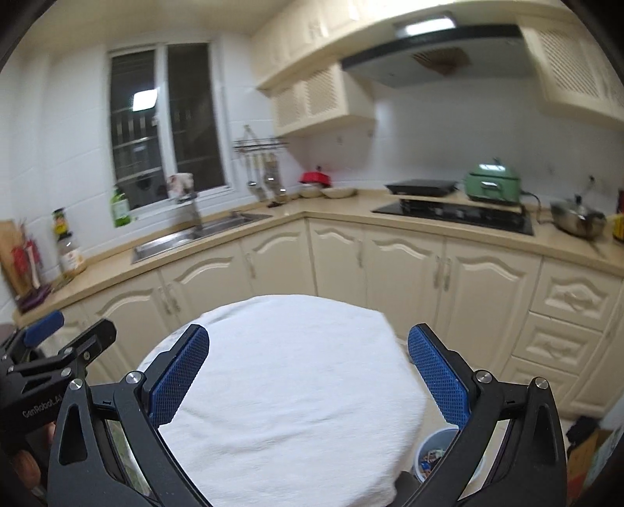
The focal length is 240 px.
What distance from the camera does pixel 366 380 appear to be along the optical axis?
34.8 cm

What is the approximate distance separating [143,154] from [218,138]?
1.850ft

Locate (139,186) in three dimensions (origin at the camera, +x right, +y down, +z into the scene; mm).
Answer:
(-1094, -458, 1266)

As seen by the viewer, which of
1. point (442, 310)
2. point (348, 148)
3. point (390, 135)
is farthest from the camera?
point (348, 148)

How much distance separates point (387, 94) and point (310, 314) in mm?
1427

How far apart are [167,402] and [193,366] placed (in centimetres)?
2.5

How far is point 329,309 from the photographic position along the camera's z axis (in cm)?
56.0

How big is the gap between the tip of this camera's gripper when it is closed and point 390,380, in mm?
295

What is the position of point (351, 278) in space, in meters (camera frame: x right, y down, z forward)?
(0.246, 0.118, 1.260)

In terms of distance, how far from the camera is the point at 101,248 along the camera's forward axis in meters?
1.095

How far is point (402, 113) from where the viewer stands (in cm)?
119.8

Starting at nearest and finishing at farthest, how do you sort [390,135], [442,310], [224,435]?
[224,435], [442,310], [390,135]

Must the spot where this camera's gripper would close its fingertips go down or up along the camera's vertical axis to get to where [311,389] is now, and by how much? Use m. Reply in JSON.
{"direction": "down", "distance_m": 0.183}

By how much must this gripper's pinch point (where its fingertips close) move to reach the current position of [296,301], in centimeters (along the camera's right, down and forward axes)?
(-2.4, 8.0, 47.8)

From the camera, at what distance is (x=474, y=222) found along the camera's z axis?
29.96 inches

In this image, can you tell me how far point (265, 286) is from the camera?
1275 mm

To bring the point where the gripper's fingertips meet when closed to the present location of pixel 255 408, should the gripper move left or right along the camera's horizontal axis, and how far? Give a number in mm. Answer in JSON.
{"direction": "left", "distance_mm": 82}

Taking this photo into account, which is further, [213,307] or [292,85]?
[292,85]

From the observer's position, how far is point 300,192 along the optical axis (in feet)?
6.139

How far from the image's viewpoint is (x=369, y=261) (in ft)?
3.706

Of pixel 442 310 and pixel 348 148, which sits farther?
pixel 348 148

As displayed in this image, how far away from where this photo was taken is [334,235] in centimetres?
124.4

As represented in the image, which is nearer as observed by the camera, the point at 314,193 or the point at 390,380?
the point at 390,380

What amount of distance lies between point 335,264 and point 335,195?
0.565 m

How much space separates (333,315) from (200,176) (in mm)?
1451

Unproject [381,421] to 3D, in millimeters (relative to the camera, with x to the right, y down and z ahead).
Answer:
(107, 234, 269)

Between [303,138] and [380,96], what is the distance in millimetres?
800
